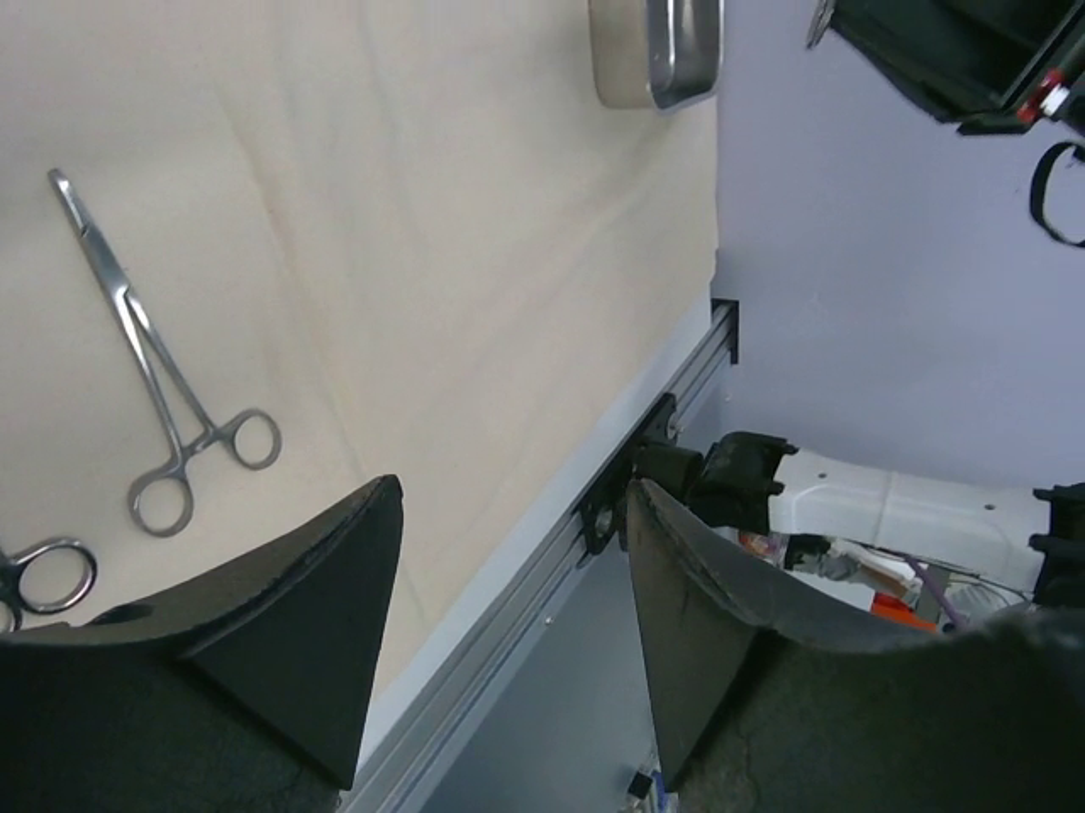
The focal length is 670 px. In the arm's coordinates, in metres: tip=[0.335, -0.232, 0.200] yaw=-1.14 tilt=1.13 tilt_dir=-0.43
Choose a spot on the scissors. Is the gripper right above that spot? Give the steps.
Scissors: pixel (133, 320)
Going straight down, the gripper lands at: (113, 390)
Gap right in the picture ~ 0.009 m
Gap up in the picture ~ 0.024 m
Picture right, in the arm's axes = (cos(yaw), sin(yaw)) = (cos(-1.14), sin(-1.14)) = (0.418, -0.909)
Picture up, in the arm's axes = (-sin(yaw), cos(yaw)) = (0.909, 0.418)
Move = gap right * picture right + gap up * picture up = 0.009 * (0.418, -0.909) + 0.024 * (0.909, 0.418) = (0.026, 0.002) m
Goal = tip + move = (0.335, -0.232) + (0.026, 0.002) = (0.361, -0.230) m
Length of the move = sqrt(0.026**2 + 0.002**2) = 0.026 m
Lined up (within 0.02 m)? 0.026 >= 0.02, so no
